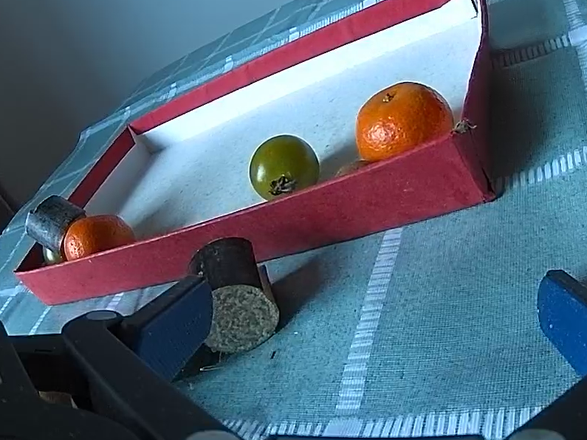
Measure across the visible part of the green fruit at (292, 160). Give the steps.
Real size ≈ 3.4 cm
Edge pixels: (250, 175), (315, 153)
Apparent size = √((315 - 250)² + (175 - 153)²) = 69 px
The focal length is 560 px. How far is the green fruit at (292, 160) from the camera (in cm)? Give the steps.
Distance = focal length · real size / apparent size = 560 · 3.4 / 69 = 27.6 cm
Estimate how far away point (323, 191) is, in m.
0.215
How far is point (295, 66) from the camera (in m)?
0.400
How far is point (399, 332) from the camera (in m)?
0.179
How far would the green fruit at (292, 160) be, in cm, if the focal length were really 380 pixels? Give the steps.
Distance = focal length · real size / apparent size = 380 · 3.4 / 69 = 18.7 cm
